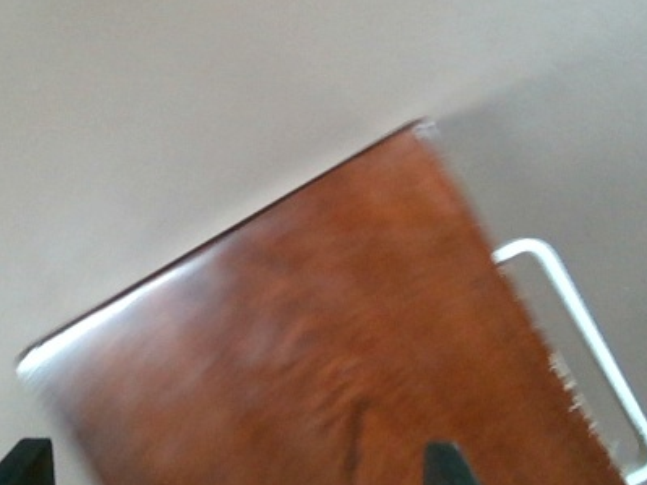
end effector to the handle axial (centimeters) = 36
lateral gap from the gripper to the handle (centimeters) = 22 to the right
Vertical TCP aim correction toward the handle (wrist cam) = up
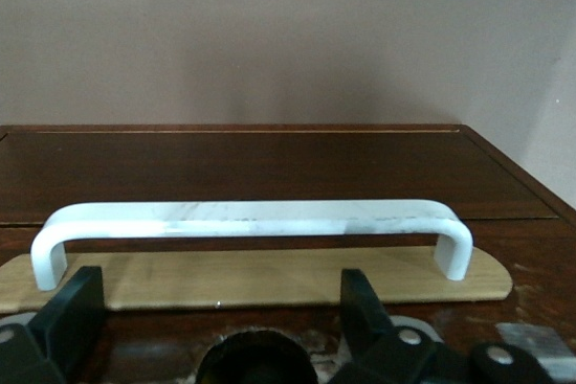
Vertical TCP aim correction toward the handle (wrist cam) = up
